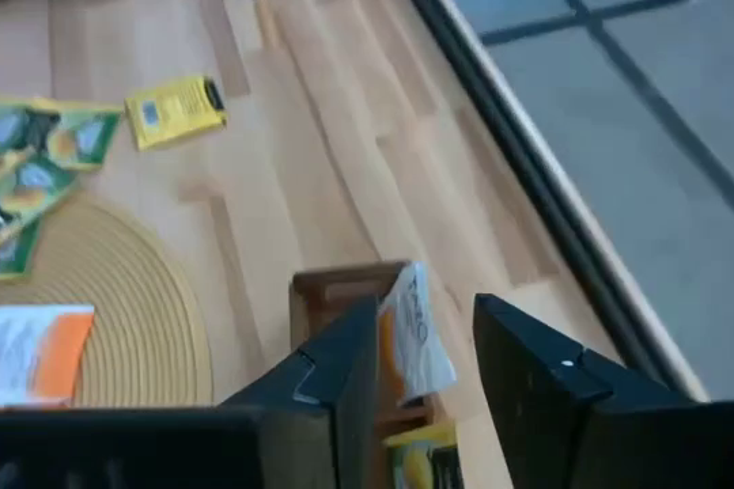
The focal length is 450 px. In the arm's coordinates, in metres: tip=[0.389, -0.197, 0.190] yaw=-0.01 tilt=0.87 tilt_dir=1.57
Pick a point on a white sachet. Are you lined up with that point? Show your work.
White sachet: pixel (412, 337)
Going straight down, the gripper lands at: (411, 412)
Offset right in the picture ≈ 0.000 m
Offset up in the picture ≈ 0.035 m
Picture right, in the arm's axes = (cos(yaw), sin(yaw)) = (cos(-0.01), sin(-0.01)) = (1.000, -0.010)
Picture up, in the arm's axes = (-sin(yaw), cos(yaw)) = (0.010, 1.000)
Move = offset right * picture right + offset up * picture up = 0.000 * (1.000, -0.010) + 0.035 * (0.010, 1.000) = (0.000, 0.035) m
Goal = tip + move = (0.389, -0.197) + (0.000, 0.035) = (0.389, -0.162) m
Length of the move = sqrt(0.000^2 + 0.035^2) = 0.035 m
Lined up (within 0.02 m)? 0.035 >= 0.02, so no
